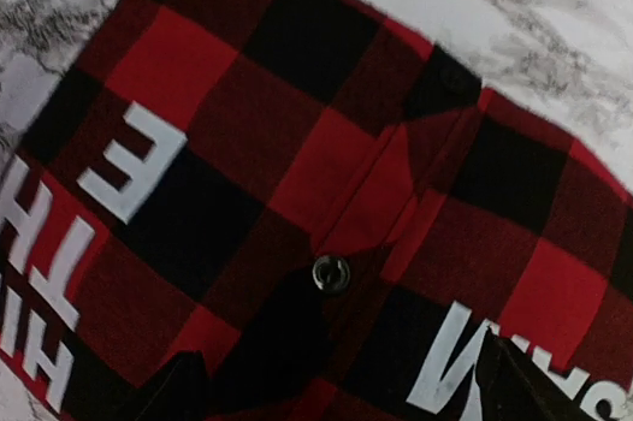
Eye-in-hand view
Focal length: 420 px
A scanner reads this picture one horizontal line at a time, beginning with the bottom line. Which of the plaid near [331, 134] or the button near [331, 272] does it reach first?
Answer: the button
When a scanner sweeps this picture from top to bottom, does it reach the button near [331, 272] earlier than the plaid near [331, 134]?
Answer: no
